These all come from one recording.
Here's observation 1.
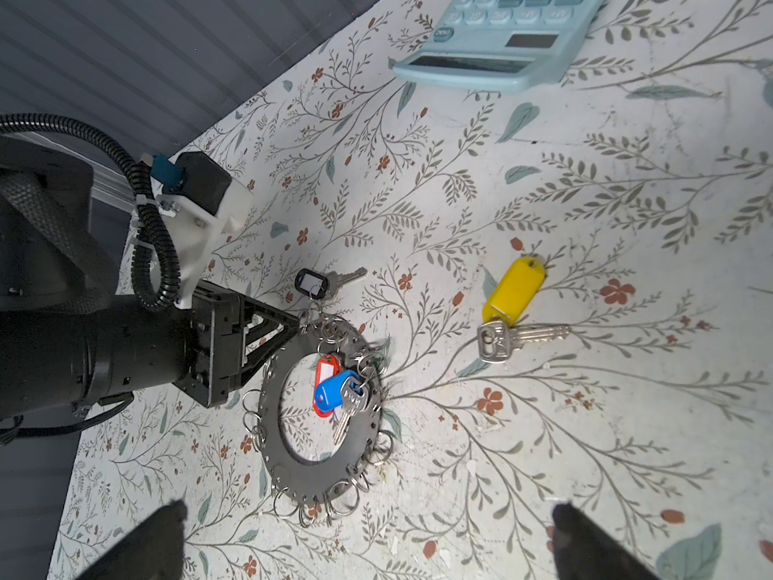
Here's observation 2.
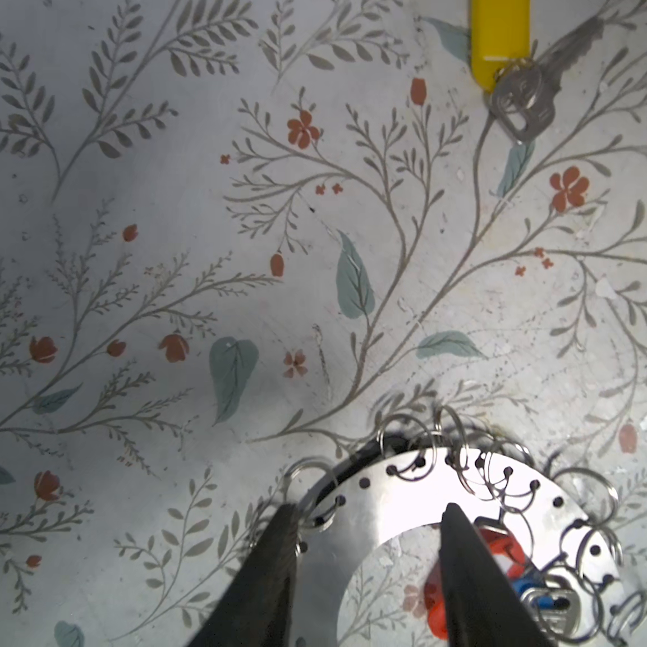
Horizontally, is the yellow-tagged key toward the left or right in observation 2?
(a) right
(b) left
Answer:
(a)
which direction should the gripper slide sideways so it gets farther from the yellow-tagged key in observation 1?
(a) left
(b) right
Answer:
(a)
